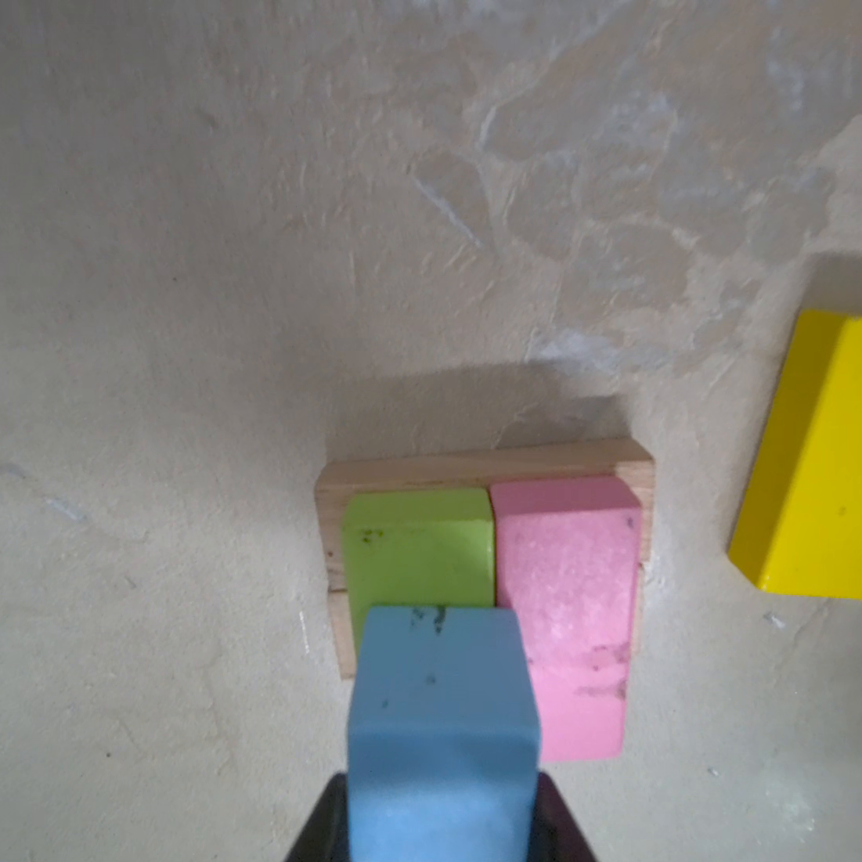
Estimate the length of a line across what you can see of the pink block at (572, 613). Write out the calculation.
True span ~ 6.2 cm
Edges: (563, 479), (583, 758)
Apparent span = sqrt((583 - 563)**2 + (758 - 479)**2) = 280 px
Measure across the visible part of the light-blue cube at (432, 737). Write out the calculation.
True span ~ 2.9 cm
Edges: (348, 737), (539, 737)
Apparent span = 539 - 348 = 191 px
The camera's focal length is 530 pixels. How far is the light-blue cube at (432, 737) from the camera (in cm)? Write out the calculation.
Distance from the camera = focal length * true span / apparent span = 530 * 2.9 / 191 = 8.0 cm
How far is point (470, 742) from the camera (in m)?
0.078
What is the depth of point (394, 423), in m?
0.126
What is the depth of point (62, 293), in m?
0.115
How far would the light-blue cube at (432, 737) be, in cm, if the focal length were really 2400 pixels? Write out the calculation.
Distance from the camera = focal length * true span / apparent span = 2400 * 2.9 / 191 = 36.4 cm
